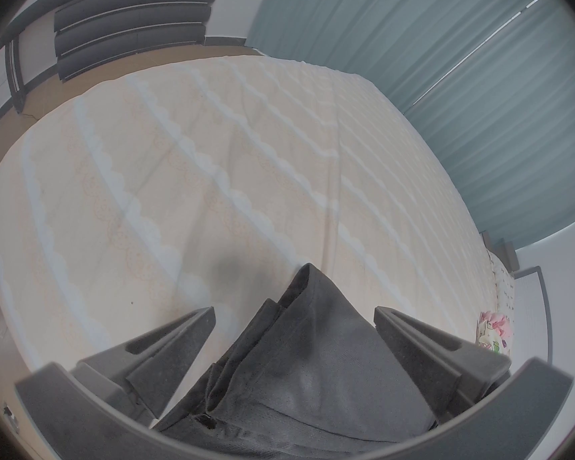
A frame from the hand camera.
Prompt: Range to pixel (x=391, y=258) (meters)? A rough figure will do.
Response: Its depth is about 0.22 m.

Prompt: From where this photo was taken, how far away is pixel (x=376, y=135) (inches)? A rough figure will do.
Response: About 15 in.

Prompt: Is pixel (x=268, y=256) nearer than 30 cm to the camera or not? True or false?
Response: True.

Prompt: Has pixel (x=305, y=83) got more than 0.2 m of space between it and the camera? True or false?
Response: True.

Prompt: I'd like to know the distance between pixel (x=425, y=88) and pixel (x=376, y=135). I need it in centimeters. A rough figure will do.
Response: Best guess: 112 cm.

